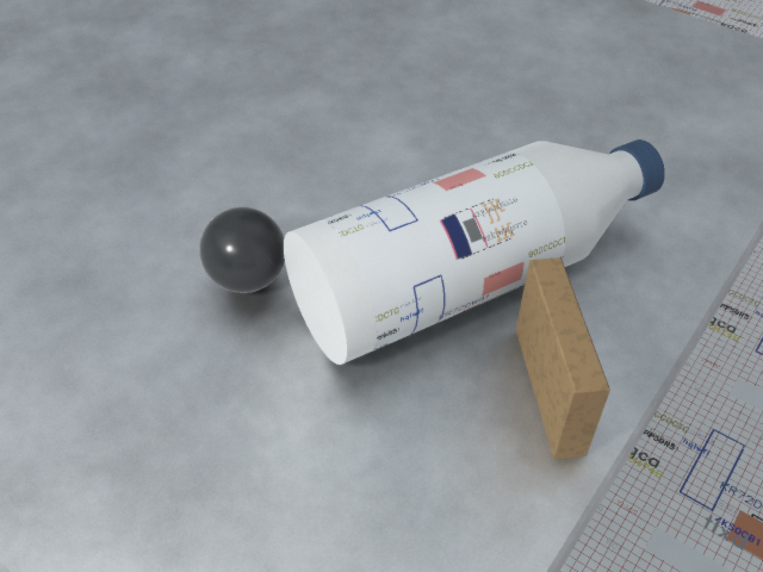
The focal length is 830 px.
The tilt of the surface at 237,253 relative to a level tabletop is 50°.
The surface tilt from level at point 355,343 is 89°.
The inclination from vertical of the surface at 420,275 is 36°.
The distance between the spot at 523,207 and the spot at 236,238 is 0.14 meters.
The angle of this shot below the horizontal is 47°.
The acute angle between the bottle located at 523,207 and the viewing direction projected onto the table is 60°.
